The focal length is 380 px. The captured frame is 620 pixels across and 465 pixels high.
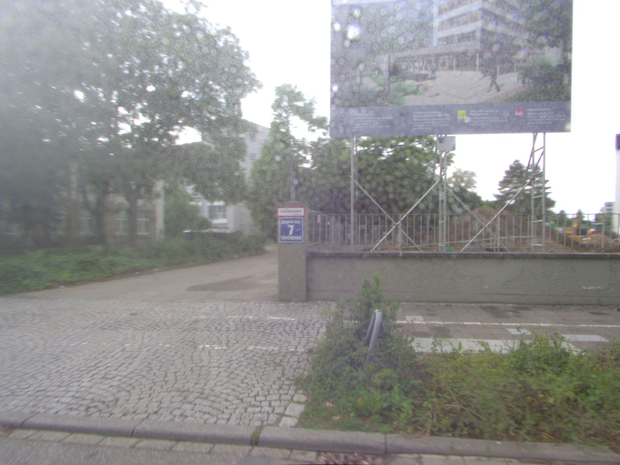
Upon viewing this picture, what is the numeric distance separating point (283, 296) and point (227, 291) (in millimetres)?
2034

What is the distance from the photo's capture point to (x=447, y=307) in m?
7.16

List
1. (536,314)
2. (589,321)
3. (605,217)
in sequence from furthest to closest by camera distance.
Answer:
(605,217) > (536,314) > (589,321)

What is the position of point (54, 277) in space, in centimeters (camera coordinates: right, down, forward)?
(-643, 110, 986)

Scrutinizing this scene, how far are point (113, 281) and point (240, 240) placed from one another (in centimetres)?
1168

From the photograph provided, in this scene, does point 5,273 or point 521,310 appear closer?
point 521,310

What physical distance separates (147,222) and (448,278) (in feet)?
119

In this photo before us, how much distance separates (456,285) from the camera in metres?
7.42

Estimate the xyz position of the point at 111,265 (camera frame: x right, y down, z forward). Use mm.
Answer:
(-6081, 978, 11951)

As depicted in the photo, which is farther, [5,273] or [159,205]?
[159,205]

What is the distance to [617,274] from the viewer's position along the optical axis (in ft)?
22.8

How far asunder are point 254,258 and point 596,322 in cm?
1714

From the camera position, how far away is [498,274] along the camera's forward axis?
729 cm

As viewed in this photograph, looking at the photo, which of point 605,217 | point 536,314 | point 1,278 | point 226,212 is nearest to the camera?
point 536,314

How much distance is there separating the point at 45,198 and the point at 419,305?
785 inches

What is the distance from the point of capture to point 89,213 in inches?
1345

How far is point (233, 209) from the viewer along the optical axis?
65.8 metres

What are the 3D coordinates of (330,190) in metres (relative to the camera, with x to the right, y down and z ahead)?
(2.15, -4.16, 39.16)

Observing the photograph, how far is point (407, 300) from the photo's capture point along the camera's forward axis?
758 centimetres

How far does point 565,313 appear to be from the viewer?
21.8 ft

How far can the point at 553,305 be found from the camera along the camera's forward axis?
7.14m

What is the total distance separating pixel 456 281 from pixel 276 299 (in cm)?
369

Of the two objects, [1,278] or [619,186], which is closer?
[1,278]
